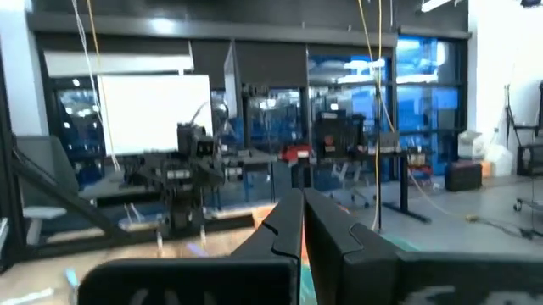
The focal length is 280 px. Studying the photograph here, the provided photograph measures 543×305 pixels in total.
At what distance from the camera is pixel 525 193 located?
3673 millimetres

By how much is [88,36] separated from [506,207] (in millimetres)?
5305

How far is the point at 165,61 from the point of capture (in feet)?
11.073

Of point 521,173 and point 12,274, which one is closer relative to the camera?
point 12,274

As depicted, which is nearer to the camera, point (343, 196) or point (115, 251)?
point (115, 251)

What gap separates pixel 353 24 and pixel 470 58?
2.315m

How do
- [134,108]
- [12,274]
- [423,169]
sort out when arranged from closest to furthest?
[12,274] → [134,108] → [423,169]

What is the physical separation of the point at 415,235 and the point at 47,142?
3.246 meters

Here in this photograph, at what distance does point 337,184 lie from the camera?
3.830m

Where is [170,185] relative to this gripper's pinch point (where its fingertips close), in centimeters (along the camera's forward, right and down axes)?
(47.6, -23.7, 5.1)

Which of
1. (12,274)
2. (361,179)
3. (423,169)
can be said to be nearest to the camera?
(12,274)

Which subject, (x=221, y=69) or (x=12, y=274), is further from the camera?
(x=221, y=69)

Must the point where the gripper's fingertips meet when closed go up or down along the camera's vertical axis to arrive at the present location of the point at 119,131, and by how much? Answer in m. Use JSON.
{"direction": "up", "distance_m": 0.266}

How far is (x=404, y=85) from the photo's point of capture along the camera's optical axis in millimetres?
4630

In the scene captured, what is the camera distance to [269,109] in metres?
3.935

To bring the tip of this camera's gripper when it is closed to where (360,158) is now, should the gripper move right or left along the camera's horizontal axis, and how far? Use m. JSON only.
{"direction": "right", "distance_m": 0.781}

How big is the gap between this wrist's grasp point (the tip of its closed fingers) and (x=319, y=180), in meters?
3.737

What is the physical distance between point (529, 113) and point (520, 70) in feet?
2.404

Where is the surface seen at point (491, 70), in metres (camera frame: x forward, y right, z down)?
(4.592, 3.627, -1.395)

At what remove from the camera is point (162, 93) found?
3202mm

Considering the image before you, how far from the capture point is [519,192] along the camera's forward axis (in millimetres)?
3742

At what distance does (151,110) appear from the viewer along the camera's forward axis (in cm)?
318.6

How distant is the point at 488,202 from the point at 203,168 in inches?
160.36

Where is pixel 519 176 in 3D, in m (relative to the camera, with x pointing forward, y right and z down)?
(4.551, 4.063, 0.391)

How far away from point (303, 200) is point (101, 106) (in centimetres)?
364.1

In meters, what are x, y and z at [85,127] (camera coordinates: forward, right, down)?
(3.307, -2.320, -0.314)

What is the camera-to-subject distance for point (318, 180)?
3781 millimetres
